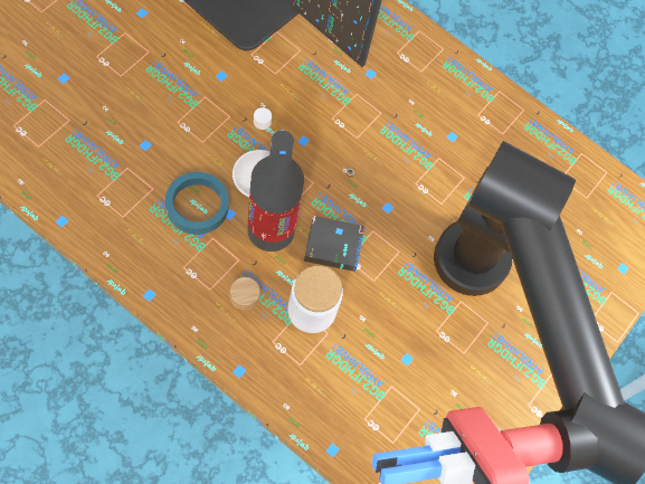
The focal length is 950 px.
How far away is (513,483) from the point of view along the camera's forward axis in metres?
1.04

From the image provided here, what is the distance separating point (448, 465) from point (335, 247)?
0.53 m

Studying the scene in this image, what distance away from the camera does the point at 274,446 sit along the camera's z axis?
214.9cm

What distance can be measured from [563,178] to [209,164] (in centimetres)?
63.3

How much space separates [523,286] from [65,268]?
1.37 m

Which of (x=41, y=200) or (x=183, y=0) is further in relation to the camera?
(x=183, y=0)

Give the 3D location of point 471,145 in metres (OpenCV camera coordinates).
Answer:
(0.257, -0.166, 1.636)

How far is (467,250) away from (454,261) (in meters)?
0.06

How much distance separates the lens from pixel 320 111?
5.354 ft

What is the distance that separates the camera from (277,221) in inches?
55.74

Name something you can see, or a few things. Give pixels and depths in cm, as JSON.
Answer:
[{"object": "cylinder", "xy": [262, 119], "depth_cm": 159.0}, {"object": "box", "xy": [334, 244], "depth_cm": 151.4}, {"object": "jar", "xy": [314, 299], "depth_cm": 138.4}]

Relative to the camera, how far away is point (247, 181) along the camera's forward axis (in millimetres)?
1563

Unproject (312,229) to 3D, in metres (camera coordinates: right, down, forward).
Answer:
(-0.016, -0.020, 1.520)

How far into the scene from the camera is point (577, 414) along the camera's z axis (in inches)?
43.86

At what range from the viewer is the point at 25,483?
207.0 cm

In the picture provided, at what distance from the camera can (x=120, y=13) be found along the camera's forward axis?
5.462 feet
